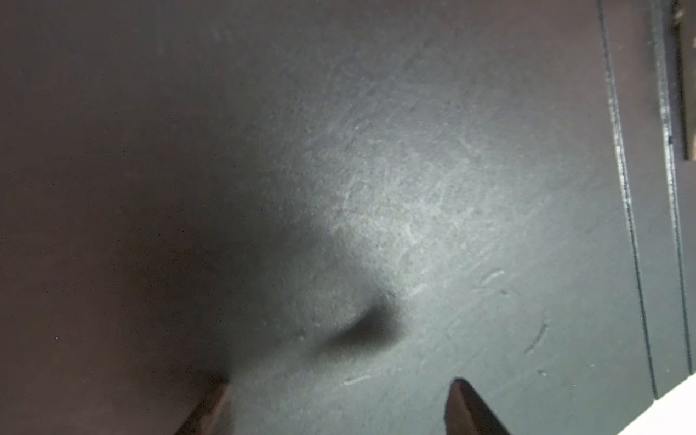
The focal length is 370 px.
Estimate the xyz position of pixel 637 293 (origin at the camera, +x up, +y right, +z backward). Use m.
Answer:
(-0.027, 0.111, -0.148)

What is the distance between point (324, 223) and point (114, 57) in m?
0.06

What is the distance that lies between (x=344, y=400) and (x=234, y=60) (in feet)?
0.30

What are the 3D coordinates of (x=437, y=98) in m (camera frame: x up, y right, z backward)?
(0.028, 0.022, -0.093)

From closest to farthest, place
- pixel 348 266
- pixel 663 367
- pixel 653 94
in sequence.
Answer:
pixel 348 266 < pixel 653 94 < pixel 663 367

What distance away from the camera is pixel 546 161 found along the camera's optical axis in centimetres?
11.2

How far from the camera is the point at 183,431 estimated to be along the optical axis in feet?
0.25

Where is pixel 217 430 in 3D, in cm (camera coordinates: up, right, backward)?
(-4.4, -2.9, -8.2)

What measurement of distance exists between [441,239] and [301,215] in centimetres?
4.2

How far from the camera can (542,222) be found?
0.389 feet

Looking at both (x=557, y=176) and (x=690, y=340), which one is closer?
(x=557, y=176)

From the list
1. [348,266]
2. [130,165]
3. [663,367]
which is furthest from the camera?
[663,367]

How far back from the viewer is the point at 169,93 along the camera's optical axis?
72 mm

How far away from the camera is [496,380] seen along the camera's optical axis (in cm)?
13.4

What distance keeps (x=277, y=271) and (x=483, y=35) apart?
0.08m

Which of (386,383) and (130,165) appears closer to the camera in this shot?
(130,165)

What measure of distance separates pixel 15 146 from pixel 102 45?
2.4cm

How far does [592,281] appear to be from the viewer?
13.6 centimetres

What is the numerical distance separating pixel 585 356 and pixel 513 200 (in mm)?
77

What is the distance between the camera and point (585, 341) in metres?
0.14

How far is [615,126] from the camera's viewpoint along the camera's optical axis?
0.385 feet

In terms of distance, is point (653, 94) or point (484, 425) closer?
point (484, 425)

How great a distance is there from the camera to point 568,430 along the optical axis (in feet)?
0.52
